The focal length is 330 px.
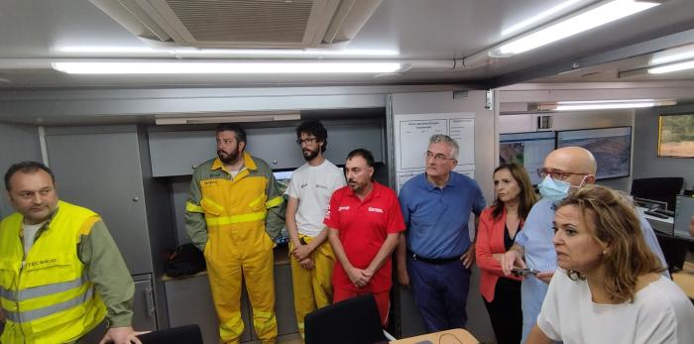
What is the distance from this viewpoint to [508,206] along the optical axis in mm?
2061

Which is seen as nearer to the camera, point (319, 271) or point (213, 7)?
point (213, 7)

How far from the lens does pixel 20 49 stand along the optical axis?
4.53ft

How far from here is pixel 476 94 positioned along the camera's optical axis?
269cm

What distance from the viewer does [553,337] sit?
1.29 metres

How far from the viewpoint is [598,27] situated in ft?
4.61

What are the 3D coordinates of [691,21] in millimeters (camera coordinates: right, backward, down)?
(1425, -1383, -623)

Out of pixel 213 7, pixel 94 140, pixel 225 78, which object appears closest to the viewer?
pixel 213 7

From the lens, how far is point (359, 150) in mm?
2355

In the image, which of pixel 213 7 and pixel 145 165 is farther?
pixel 145 165

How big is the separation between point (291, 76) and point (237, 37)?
3.42 feet

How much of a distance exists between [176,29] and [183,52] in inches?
22.2

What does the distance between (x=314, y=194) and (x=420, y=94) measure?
112 cm

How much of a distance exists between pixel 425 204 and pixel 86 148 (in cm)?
247

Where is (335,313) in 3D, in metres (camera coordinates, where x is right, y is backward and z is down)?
(-0.06, -1.64, 0.69)

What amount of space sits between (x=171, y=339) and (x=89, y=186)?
1.60m

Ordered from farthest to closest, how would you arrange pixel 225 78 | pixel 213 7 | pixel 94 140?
pixel 94 140, pixel 225 78, pixel 213 7

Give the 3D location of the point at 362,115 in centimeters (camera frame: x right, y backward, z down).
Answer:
(14, -307, -52)

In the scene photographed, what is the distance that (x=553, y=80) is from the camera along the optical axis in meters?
3.13

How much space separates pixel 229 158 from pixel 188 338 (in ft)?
4.33

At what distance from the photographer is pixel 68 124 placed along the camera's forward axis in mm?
2408

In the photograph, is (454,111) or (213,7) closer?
(213,7)

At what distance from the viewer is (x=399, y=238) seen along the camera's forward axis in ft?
7.70
